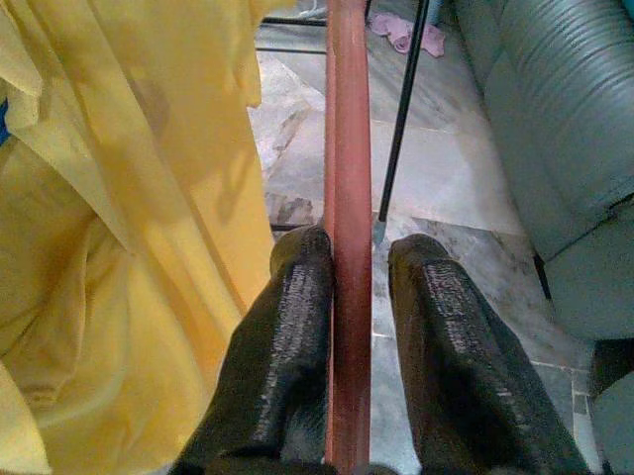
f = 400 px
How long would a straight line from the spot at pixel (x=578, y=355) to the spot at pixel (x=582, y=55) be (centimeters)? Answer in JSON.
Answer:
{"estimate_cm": 58.5}
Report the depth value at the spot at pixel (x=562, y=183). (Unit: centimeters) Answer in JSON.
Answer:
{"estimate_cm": 65.5}
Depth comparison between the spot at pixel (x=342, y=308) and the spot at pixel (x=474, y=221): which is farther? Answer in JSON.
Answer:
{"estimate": "spot at pixel (x=474, y=221)"}
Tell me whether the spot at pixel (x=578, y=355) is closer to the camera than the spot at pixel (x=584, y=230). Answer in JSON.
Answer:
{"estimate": false}
